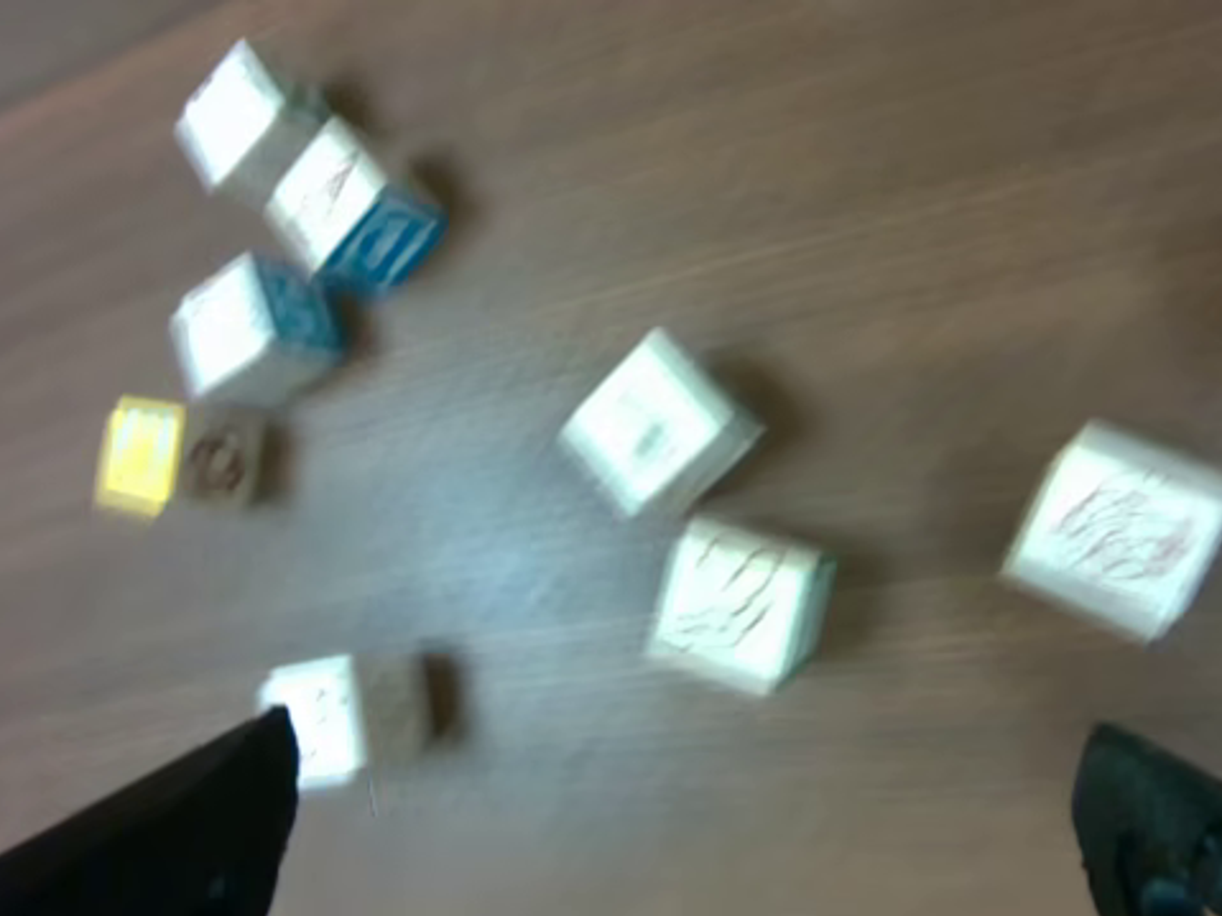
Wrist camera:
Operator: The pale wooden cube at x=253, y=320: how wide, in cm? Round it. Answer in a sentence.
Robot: Measured across, the pale wooden cube at x=253, y=320 comes to 5 centimeters.
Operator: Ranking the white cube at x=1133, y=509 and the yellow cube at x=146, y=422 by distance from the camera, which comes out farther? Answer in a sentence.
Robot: Looking at the white cube at x=1133, y=509 and the yellow cube at x=146, y=422, the one further back is the yellow cube.
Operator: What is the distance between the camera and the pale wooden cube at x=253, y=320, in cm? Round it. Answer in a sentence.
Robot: In camera coordinates, the pale wooden cube at x=253, y=320 has a depth of 24 centimeters.
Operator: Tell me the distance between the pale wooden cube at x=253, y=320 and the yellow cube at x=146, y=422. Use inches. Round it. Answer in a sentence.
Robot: The real-world distance between the pale wooden cube at x=253, y=320 and the yellow cube at x=146, y=422 is approximately 2 inches.
